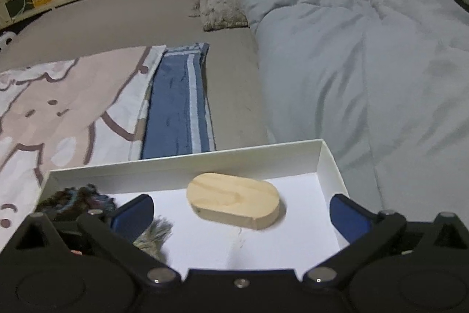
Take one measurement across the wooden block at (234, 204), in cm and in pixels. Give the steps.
Actual span ≈ 4.8 cm
Edges: (231, 224), (239, 176)
Span in pixels = √((239 - 231)² + (224 - 176)²) = 49 px
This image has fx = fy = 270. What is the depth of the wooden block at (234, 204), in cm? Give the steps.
Distance from the camera = focal length × actual span / span in pixels = 270 × 4.8 / 49 = 26.4 cm
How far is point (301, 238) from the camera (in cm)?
24.1
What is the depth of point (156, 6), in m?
0.743
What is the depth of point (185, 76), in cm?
44.3
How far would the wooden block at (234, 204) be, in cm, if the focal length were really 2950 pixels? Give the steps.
Distance from the camera = focal length × actual span / span in pixels = 2950 × 4.8 / 49 = 289.0 cm
